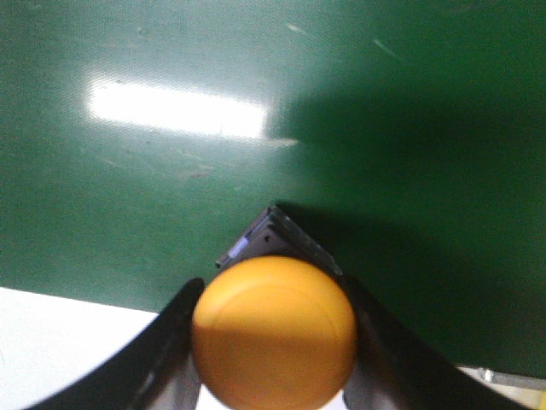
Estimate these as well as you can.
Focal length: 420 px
Prompt: how far is it the surface at (235, 147) to the surface at (84, 111)
Response: 6.3 centimeters

Prompt: How far off is the surface at (235, 147) from whoever took this picture?
Response: 16.5 centimeters

Prompt: Q: distance between the surface at (269, 22) and the surface at (444, 64)?
Response: 6.6 centimeters

Prompt: What is the distance between the camera and the surface at (465, 21)?
Response: 15.0 centimeters

Prompt: Distance from the surface at (136, 129) to the surface at (127, 65)?
Response: 2.5 centimeters

